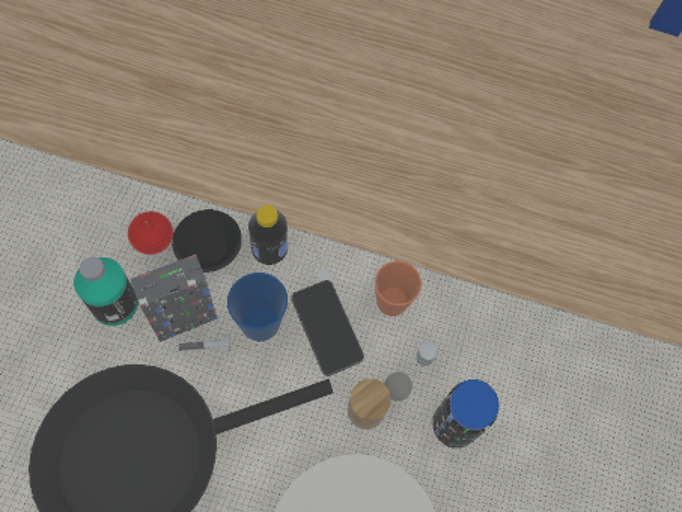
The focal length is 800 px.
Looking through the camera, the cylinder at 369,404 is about 1130 mm away.
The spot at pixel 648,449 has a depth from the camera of 1199 mm.
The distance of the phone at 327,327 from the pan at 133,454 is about 320 mm.
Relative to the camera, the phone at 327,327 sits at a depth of 1239 mm.
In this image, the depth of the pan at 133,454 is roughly 1166 mm.
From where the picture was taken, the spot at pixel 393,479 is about 1154 mm away.
